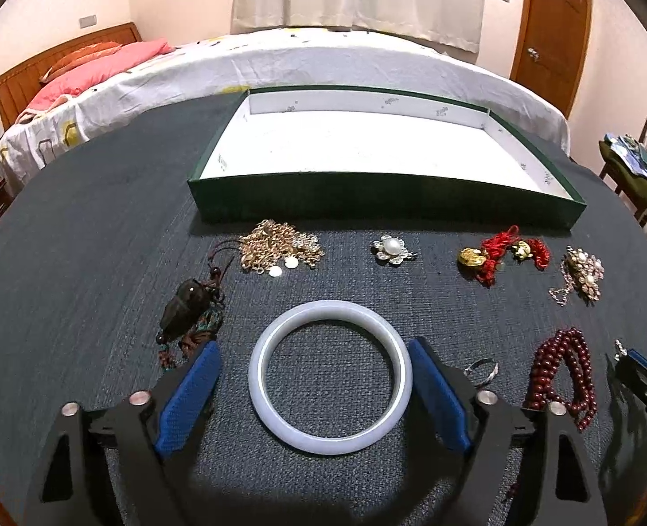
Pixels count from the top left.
<question>I want to know how far the pearl brooch at (x=390, y=250) is from the camera. Measure in centimeters.</question>
<answer>About 15.1 cm.</answer>
<question>I want to know how far the dark pendant at (x=184, y=312) is from the camera. Measure in centimeters.</question>
<answer>About 11.7 cm.</answer>
<question>I want to know how far the green tray at (x=386, y=202) is from the camera. Measure in centimeters.</question>
<answer>About 16.2 cm.</answer>
<question>I want to know how far the spot at (x=487, y=151) is from the camera. Measure in centimeters.</question>
<answer>About 26.4 cm.</answer>
<question>I want to know how far the spot at (x=151, y=358) is from the camera. Measure in centimeters.</question>
<answer>About 10.9 cm.</answer>
